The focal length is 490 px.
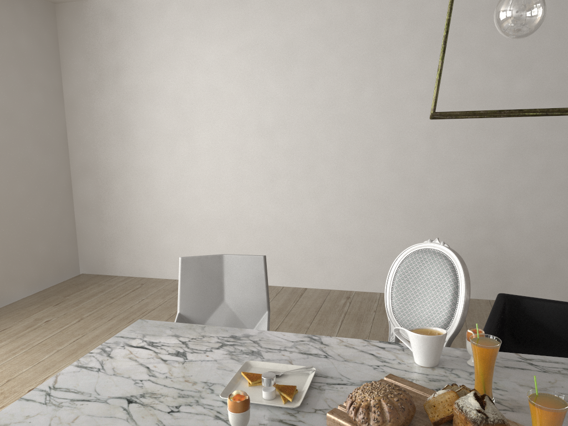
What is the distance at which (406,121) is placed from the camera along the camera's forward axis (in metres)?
3.56

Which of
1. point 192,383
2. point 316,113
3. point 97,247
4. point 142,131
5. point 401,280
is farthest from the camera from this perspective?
point 97,247

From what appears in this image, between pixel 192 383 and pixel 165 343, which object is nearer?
pixel 192 383

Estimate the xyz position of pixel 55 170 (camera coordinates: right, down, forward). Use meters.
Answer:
(-1.97, -0.37, 4.24)

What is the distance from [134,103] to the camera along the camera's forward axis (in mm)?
4134

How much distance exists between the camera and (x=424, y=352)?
137 cm

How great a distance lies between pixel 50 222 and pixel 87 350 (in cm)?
169

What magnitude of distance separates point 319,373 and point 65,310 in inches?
111

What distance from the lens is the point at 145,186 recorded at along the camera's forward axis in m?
4.23

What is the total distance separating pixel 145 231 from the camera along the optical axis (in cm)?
431

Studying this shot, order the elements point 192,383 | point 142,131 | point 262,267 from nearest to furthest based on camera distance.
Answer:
point 192,383 < point 262,267 < point 142,131

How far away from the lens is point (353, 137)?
3.69m

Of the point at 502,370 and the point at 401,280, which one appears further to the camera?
the point at 401,280

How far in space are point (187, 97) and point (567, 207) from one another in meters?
2.94

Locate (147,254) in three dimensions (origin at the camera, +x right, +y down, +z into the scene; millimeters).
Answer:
(-1206, 370, 4340)

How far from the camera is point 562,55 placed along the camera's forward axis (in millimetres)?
3231

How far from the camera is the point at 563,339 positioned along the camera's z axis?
6.06 ft

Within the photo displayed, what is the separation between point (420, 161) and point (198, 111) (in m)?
1.79

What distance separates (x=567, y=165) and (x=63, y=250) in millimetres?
4054

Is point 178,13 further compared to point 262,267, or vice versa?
point 178,13

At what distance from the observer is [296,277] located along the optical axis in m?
3.99

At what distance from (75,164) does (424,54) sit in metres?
3.07

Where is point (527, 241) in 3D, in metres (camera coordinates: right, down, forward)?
(1.72, 0.20, 3.47)
